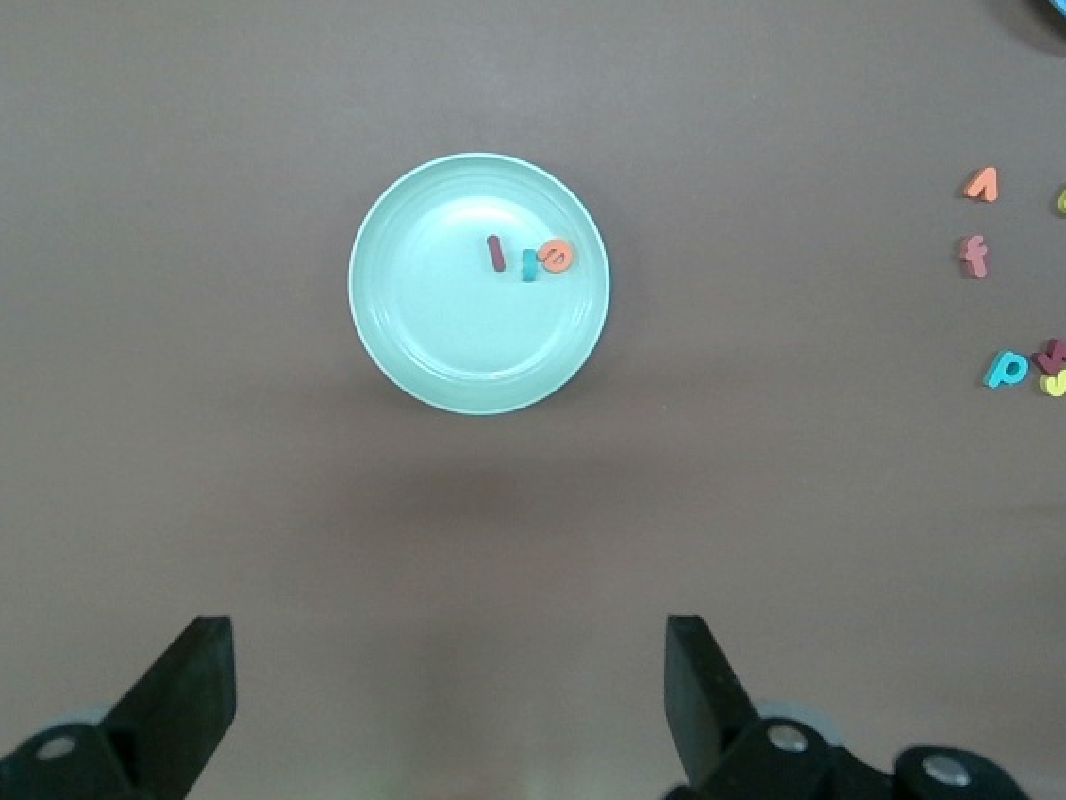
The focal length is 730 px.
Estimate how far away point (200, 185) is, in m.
0.56
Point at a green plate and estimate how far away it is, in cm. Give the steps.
Position in the image: (474, 338)
Edge pixels: (479, 153), (479, 414)
Size in pixels = 414 − 153 = 261 px
Actual size ≈ 19.7 cm
Depth = focal length × actual size / size in pixels = 730 × 19.7 / 261 = 55.1 cm
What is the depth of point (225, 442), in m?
0.60
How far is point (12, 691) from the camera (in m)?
0.65
